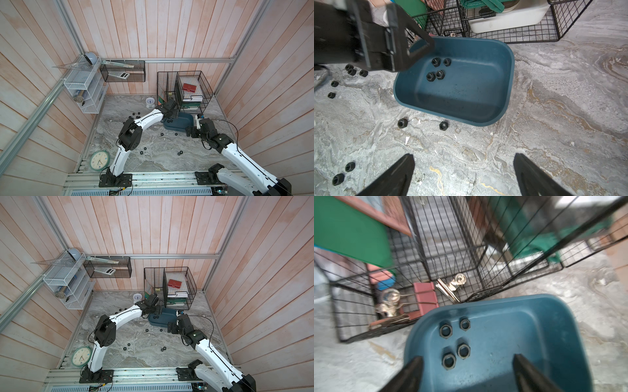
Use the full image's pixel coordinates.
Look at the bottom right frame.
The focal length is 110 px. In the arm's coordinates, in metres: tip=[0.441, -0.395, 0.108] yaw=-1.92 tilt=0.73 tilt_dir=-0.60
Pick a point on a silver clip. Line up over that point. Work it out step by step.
Silver clip: pixel (451, 287)
Going straight down, the gripper lands at: (456, 341)
Gap right in the picture ≈ -0.012 m
Gap up in the picture ≈ 0.085 m
Picture right, in the arm's axes = (cos(yaw), sin(yaw)) = (cos(-1.92), sin(-1.92)) = (-0.342, -0.940)
Picture up, in the arm's axes = (-sin(yaw), cos(yaw)) = (0.940, -0.342)
Move = gap right × picture right + gap up × picture up = -0.012 × (-0.342, -0.940) + 0.085 × (0.940, -0.342) = (0.084, -0.018) m
Target = tip + move = (0.441, -0.395) + (0.084, -0.018) = (0.525, -0.413) m
Distance to move = √(0.084² + (-0.018)²) = 0.086 m
Lined up before the move (within 0.02 m)? 0.086 ≥ 0.02, so no
